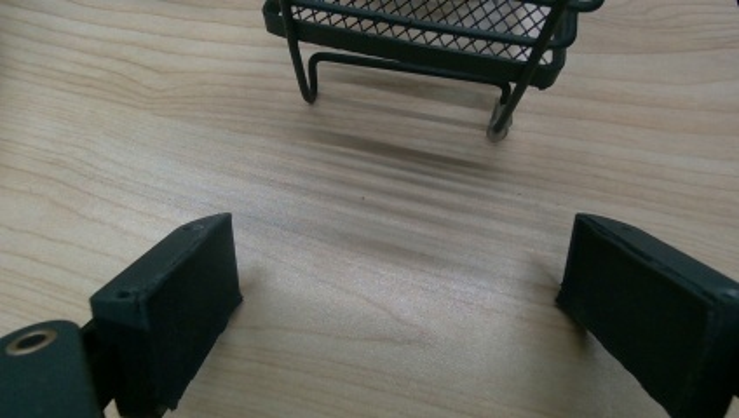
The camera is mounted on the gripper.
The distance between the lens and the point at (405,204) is 11.2 centimetres.
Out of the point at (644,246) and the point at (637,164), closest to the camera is the point at (644,246).
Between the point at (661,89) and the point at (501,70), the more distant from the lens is the point at (661,89).
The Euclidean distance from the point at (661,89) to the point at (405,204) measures 10.3 centimetres.
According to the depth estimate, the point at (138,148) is 12.2 centimetres from the camera.
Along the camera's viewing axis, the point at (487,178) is 11.5 centimetres out.
